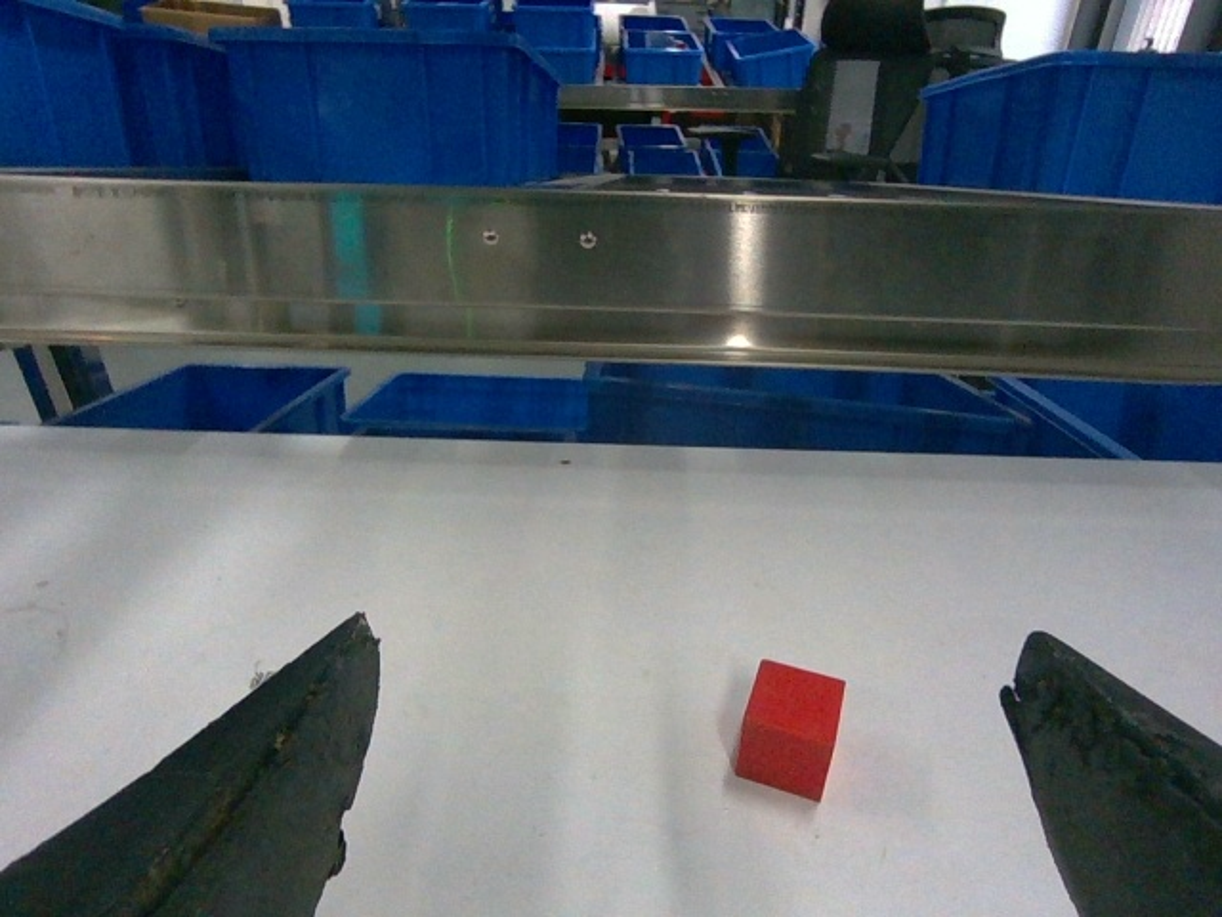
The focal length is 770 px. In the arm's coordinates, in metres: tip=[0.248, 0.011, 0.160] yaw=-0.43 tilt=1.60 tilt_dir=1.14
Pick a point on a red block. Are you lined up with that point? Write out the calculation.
Red block: pixel (787, 726)
Going straight down, the gripper lands: below the image
Gap right in the image ≈ 0.055 m
Gap up in the image ≈ 0.133 m
Image right, in the arm's axes = (cos(yaw), sin(yaw)) = (cos(-0.43), sin(-0.43)) = (0.909, -0.417)
Image up, in the arm's axes = (-sin(yaw), cos(yaw)) = (0.417, 0.909)
Move = gap right × image right + gap up × image up = 0.055 × (0.909, -0.417) + 0.133 × (0.417, 0.909) = (0.105, 0.098) m
Goal = tip + move = (0.248, 0.011) + (0.105, 0.098) = (0.353, 0.109) m
Length of the move = √(0.105² + 0.098²) = 0.144 m
Lined up (within 0.02 m)? 0.144 ≥ 0.02, so no
